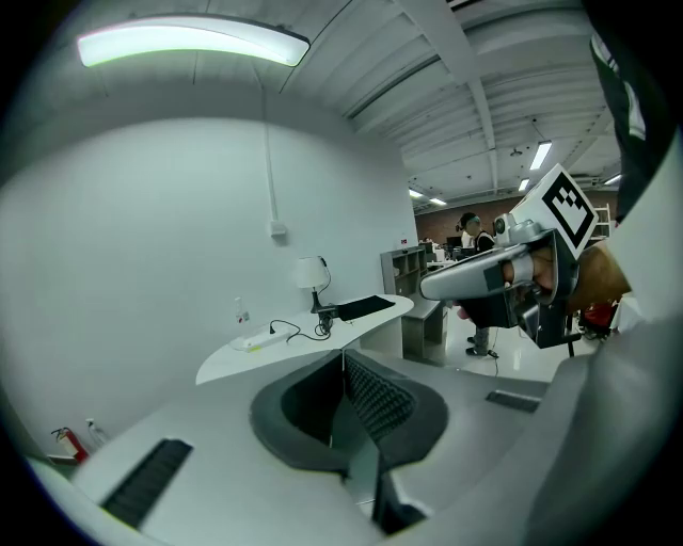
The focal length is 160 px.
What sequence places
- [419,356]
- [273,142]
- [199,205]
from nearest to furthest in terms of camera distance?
[199,205]
[273,142]
[419,356]

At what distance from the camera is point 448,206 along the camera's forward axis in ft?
14.47

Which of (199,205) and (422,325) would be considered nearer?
(199,205)

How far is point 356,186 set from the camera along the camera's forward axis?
4.579ft

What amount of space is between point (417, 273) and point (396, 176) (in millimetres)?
1298

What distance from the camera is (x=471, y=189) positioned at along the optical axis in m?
3.73

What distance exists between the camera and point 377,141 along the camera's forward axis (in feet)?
5.37

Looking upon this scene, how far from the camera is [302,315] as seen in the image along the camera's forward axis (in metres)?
0.99

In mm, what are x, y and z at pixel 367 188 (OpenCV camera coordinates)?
(254, -863, 1490)

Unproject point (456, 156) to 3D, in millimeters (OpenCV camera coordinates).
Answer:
(2087, -2167, 2188)

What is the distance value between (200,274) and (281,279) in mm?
468

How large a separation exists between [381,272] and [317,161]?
117.2 centimetres

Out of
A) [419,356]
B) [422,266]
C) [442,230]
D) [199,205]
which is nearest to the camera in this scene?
[199,205]

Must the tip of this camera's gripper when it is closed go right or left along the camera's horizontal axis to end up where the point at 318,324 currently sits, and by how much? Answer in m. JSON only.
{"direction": "left", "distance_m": 0.133}

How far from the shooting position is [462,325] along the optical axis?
6.806ft

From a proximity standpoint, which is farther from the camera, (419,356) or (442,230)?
(442,230)

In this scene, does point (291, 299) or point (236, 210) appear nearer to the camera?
point (236, 210)

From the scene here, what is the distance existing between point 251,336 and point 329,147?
1.54m

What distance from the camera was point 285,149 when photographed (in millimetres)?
952

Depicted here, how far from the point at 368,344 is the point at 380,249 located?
980 millimetres

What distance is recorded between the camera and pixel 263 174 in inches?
34.39

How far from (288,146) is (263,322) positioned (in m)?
1.24

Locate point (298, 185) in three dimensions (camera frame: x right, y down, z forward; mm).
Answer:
(-311, -632, 1033)

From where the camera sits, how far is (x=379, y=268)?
1.59 metres

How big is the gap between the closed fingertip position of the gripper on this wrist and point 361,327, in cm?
65.6

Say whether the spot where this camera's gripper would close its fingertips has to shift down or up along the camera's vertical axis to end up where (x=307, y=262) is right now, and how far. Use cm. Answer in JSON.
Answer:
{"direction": "up", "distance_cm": 11.9}

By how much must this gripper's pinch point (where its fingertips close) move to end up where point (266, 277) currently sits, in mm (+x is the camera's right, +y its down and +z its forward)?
(-468, -31, 811)
